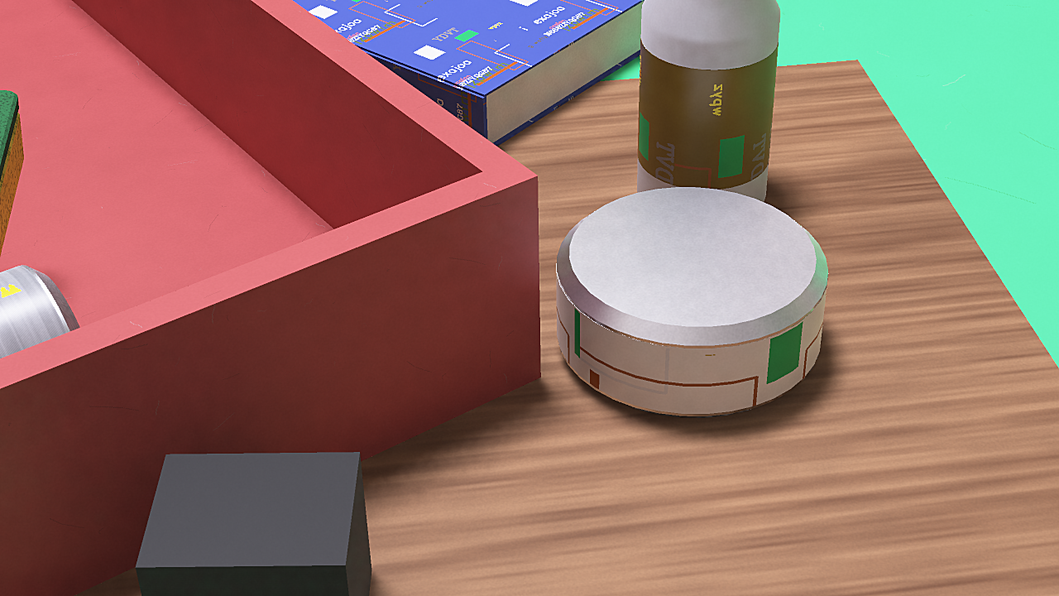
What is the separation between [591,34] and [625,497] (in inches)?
9.83

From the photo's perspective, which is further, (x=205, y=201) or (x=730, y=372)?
(x=205, y=201)

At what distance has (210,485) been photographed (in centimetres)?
41.9

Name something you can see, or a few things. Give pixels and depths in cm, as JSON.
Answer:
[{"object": "block", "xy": [257, 526], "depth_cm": 40.6}]

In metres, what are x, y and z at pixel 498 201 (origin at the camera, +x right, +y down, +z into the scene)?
(-0.009, -0.028, 0.472)

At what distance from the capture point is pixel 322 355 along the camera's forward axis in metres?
0.460

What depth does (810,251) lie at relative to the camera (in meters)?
0.514

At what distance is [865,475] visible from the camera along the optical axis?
0.482 m

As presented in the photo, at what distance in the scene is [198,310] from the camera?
42.6cm

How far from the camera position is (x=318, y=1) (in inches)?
26.94

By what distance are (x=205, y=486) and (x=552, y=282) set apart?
17.8 centimetres

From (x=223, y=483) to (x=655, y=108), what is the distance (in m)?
0.226

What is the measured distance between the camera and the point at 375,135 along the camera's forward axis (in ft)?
1.740

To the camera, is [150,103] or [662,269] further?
[150,103]

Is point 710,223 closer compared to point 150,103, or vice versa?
point 710,223

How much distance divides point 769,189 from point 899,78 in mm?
106

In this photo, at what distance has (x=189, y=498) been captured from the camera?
0.415 meters

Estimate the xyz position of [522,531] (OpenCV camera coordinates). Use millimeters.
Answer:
(-2, 66, 465)
